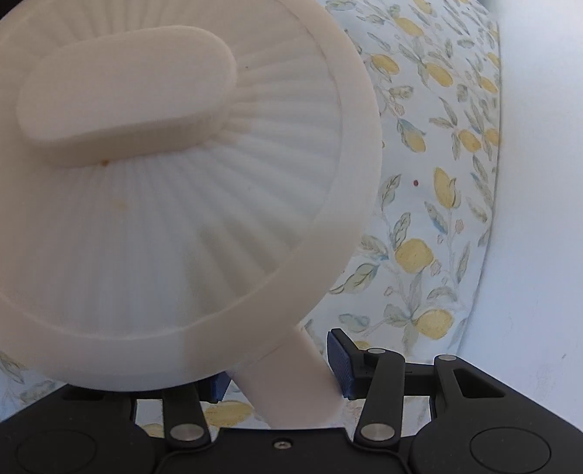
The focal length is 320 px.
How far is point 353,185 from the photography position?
86 millimetres

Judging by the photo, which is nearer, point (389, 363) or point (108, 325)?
point (108, 325)

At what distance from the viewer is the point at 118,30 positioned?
7.1cm

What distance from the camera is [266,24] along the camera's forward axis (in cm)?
8.4

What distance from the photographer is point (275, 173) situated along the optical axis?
0.08m

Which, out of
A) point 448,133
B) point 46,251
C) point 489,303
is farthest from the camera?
point 448,133

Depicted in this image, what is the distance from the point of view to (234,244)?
7.5 cm

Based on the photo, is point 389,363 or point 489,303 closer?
point 389,363

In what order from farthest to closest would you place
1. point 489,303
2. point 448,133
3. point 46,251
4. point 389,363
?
point 448,133 → point 489,303 → point 389,363 → point 46,251

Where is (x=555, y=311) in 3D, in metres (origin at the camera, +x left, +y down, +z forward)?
(-0.250, 0.063, 0.222)

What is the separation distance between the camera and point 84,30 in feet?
0.22

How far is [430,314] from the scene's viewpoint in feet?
0.98

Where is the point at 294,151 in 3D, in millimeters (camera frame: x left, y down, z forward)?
(-1, -22, 81)

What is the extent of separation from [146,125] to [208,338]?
52 mm

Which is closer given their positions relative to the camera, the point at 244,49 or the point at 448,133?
the point at 244,49

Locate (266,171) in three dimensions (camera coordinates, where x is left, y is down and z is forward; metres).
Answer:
(0.006, -0.016, 0.079)

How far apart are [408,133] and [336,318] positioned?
0.665 ft

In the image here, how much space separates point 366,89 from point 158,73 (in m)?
0.06

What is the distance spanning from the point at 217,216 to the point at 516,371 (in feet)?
1.02

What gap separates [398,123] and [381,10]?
0.18 meters

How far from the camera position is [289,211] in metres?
0.08

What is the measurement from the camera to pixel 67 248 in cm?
6.4

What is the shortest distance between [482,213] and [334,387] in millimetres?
324
